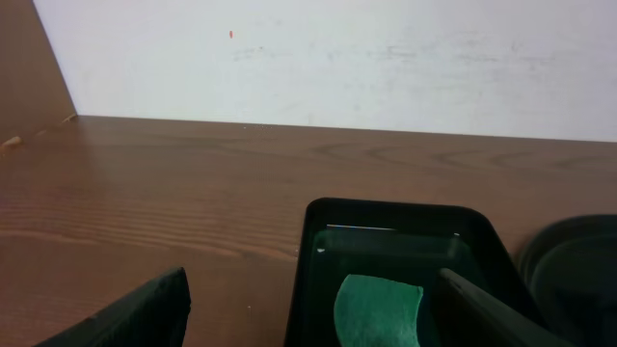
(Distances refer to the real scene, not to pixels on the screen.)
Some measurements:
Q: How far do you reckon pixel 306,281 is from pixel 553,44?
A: approximately 558mm
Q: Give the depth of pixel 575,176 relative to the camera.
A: approximately 474mm
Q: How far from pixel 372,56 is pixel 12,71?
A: approximately 620mm
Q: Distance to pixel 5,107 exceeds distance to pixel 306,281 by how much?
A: approximately 230mm
